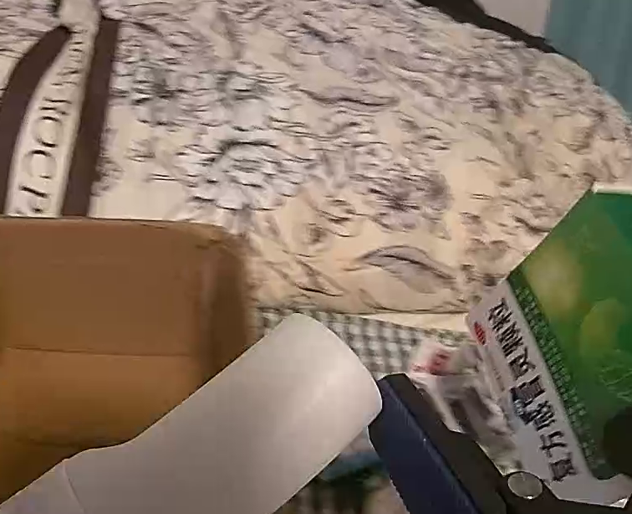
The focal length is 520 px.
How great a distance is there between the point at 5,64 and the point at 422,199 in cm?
47.4

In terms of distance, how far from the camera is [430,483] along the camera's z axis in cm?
8.8

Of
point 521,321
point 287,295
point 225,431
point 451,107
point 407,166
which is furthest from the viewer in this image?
point 451,107

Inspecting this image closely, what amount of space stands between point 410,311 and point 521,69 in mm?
465

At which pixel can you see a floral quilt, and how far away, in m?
(189, 98), 0.533 m

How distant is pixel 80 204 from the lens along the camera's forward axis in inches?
18.14

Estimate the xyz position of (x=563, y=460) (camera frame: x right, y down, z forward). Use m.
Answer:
(0.089, 0.067, 0.152)

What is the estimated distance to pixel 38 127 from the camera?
44.4 cm

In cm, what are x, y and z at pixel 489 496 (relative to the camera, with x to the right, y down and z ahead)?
(3.1, 3.9, 7.7)

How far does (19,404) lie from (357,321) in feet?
1.120

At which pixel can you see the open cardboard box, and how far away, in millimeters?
(63, 324), 398 millimeters

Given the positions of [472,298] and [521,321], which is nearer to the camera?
[521,321]

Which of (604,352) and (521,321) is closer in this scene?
(604,352)

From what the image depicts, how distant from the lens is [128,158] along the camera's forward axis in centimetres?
48.9

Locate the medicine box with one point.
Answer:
(624, 332)

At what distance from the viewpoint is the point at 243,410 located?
97 mm

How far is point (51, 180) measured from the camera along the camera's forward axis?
447 millimetres

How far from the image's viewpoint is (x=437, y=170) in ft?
1.883

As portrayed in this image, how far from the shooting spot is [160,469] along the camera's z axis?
3.41 inches

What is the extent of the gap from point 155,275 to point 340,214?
21.0 cm
